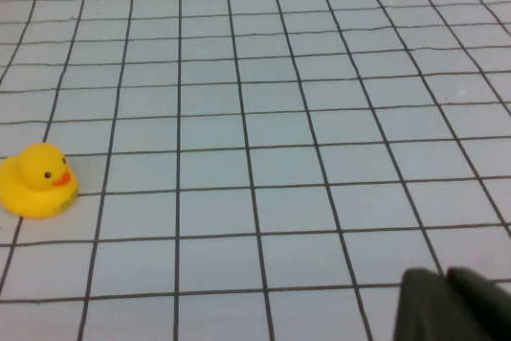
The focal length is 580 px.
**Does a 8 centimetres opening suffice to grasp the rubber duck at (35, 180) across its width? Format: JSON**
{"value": true}

